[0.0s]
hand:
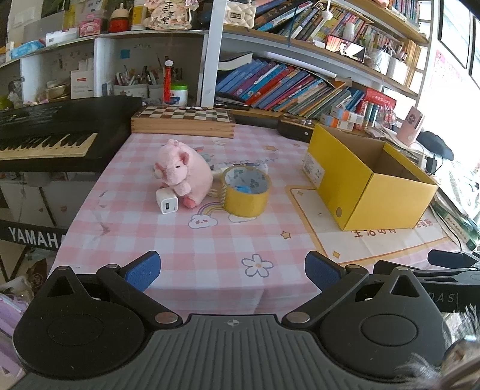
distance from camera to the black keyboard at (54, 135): 47.6 centimetres
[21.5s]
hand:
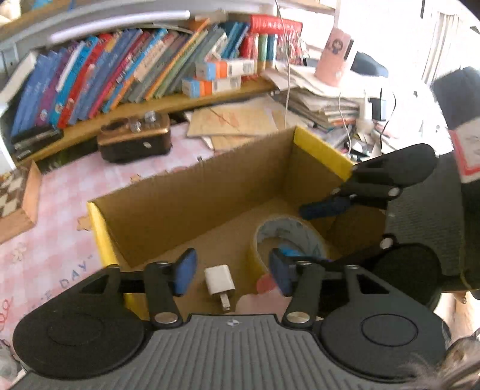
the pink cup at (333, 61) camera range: 45.3 centimetres
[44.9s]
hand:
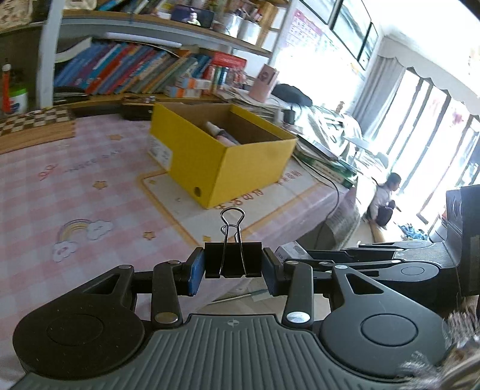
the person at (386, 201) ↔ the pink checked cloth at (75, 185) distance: 267.6 centimetres
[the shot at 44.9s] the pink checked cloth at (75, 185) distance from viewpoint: 32.3 centimetres
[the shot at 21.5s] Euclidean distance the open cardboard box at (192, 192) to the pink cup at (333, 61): 51.4 centimetres
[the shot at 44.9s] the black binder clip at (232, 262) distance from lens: 12.7 centimetres
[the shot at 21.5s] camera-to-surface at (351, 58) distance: 43.6 centimetres
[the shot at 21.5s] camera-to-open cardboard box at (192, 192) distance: 21.9 centimetres
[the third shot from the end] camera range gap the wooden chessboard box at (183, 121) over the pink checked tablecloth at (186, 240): 27.1 centimetres
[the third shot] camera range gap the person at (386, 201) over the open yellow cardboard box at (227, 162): 174.6 centimetres
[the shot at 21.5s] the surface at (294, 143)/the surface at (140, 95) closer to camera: the surface at (294, 143)
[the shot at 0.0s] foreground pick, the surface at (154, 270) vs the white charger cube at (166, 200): the surface at (154, 270)
